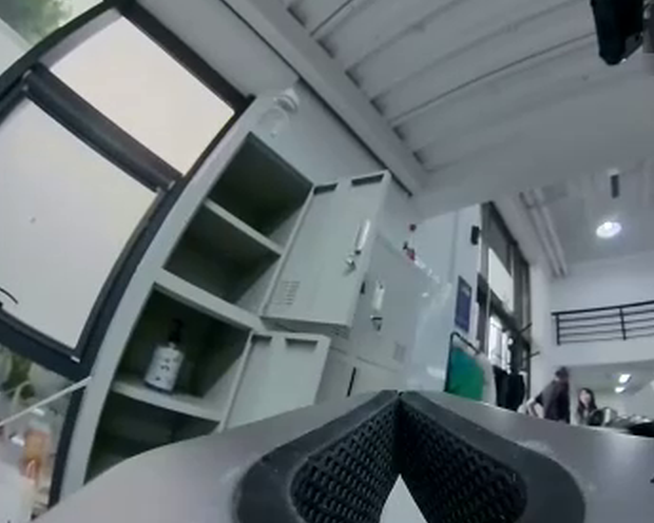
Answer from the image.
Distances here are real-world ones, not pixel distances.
[INFO] direct distance the spot at column 388, row 122–the spot at column 594, row 255: 5.55 metres.
[INFO] deeper of the spot at column 459, row 149 and the spot at column 531, row 35: The spot at column 459, row 149.
[INFO] viewer distance to the open shelves @ column 204, row 309: 0.62 metres.
[INFO] depth of the spot at column 594, row 255: 4.22 metres.
[INFO] the spot at column 628, row 107 distance to camera: 0.94 metres.
[INFO] viewer distance to the spot at column 206, row 56: 1.39 metres.
[INFO] depth reading for the spot at column 605, row 324: 3.82 metres.
[INFO] lens-to-spot at column 388, row 122 distance: 1.73 metres.
